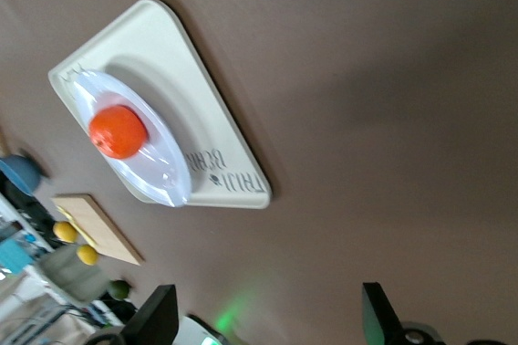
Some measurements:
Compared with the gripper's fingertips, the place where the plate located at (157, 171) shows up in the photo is higher.
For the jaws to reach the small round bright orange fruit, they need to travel 9 inches to the left, 2 inches up and 13 inches forward.
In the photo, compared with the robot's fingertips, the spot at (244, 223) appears higher.
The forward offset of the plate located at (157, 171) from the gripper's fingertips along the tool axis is 16 inches.
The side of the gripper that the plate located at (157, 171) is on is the left.
